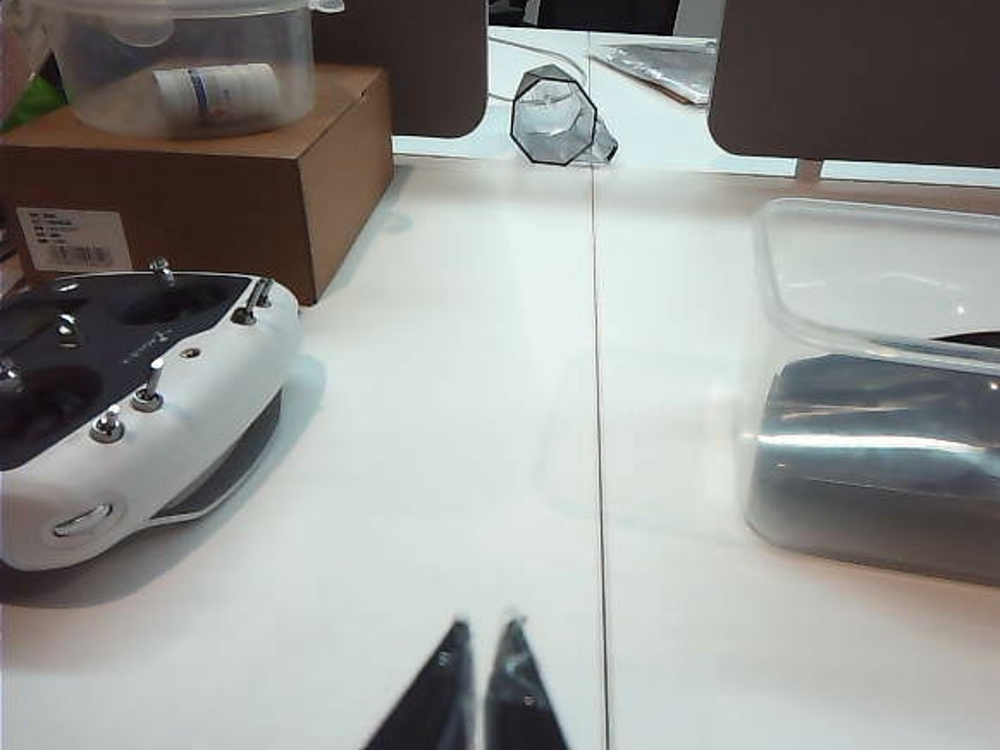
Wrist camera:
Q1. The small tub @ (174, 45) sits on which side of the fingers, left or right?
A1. Left

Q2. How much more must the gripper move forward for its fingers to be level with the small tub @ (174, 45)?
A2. Approximately 36.3 centimeters

